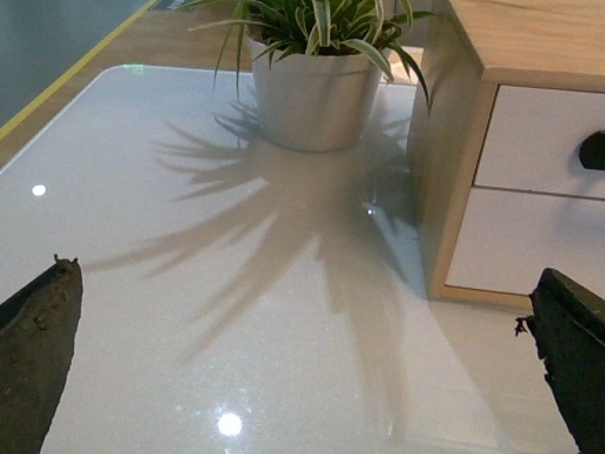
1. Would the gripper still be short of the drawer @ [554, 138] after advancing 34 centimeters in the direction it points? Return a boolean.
False
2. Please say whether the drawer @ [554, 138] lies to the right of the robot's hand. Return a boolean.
True
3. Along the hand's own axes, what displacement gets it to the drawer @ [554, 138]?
19.3 centimeters right, 9.5 centimeters down and 24.6 centimeters forward
